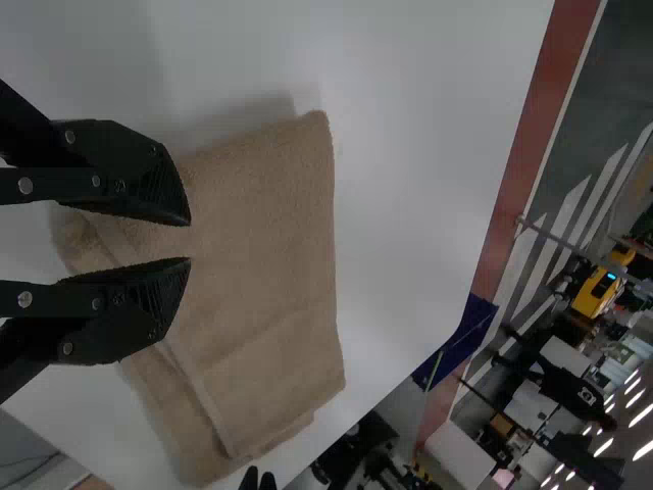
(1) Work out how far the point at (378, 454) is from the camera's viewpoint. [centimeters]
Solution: 297.4cm
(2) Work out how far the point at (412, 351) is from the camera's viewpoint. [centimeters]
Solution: 73.4cm
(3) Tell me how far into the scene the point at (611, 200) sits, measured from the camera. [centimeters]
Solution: 593.9cm
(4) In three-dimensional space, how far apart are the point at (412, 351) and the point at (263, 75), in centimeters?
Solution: 60.5cm
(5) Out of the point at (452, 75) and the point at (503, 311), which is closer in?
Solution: the point at (452, 75)
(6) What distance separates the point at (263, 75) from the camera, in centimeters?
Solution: 25.2cm
